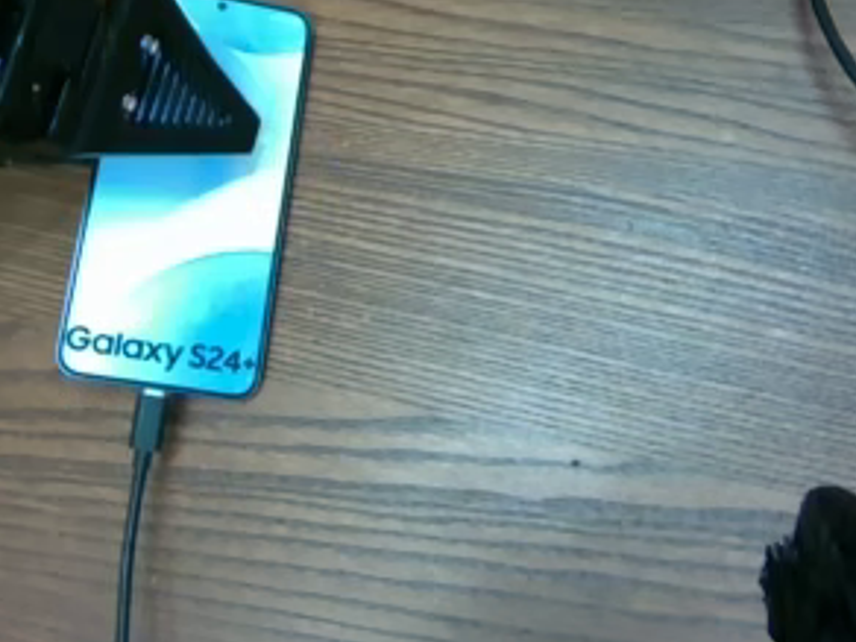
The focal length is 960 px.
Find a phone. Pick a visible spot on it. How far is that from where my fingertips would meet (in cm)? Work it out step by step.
Where the fingertips would meet: pixel (329, 533), depth: about 9.5 cm
Phone: pixel (186, 212), depth: about 36.9 cm
Forward = object depth - fingertip depth = 36.9 - 9.5 = 27.4 cm
Right of the fingertips: about -5.6 cm
Down from the fingertips: about -2.4 cm
Straight-line distance = sqrt(forward^2 + right^2 + down^2) = sqrt(27.4^2 + (-5.6)^2 + (-2.4)^2) = 28.1 cm
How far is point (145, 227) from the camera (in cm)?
36.7
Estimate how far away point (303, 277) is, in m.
0.370
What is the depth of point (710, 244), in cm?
33.6
